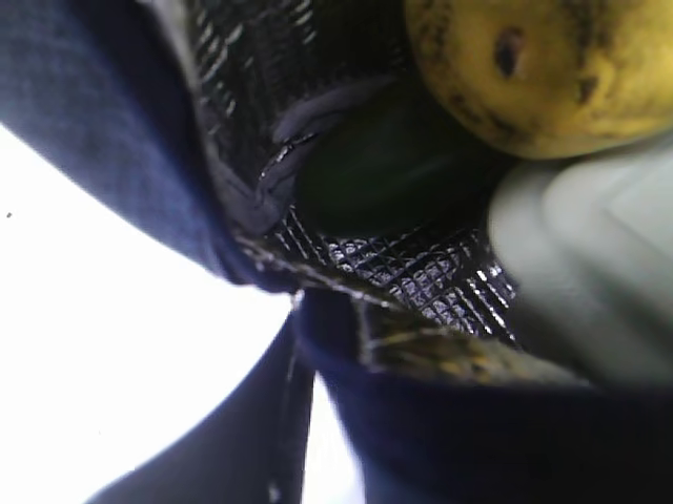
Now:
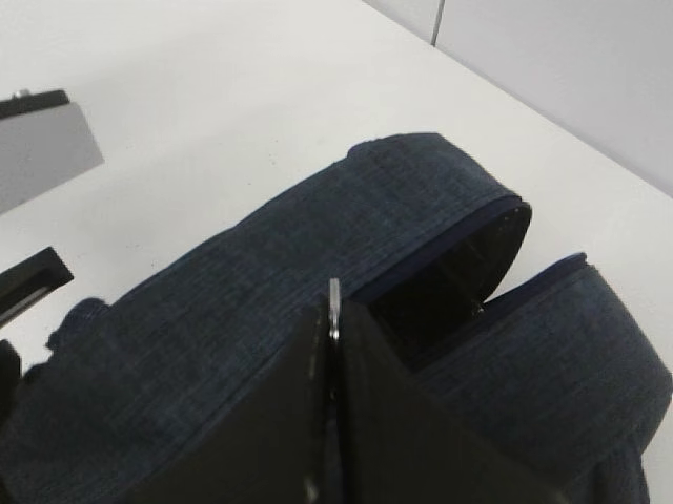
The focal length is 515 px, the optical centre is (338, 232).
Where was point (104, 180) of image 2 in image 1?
out of view
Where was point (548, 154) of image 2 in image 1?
out of view
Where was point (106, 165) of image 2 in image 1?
out of view
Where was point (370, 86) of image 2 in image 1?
out of view
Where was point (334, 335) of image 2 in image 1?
on the gripper
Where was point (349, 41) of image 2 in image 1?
out of view
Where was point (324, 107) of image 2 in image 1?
out of view
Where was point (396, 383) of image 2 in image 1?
on the gripper
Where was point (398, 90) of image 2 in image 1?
out of view
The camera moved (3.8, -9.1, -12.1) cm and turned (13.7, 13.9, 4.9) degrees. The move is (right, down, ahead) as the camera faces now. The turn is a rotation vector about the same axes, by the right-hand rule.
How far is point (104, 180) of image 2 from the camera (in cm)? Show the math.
In image 1: out of view, so can't triangulate
Estimated depth ≈ 44.1 cm
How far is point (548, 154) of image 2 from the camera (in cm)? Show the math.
In image 1: out of view, so can't triangulate
Estimated depth ≈ 45.7 cm
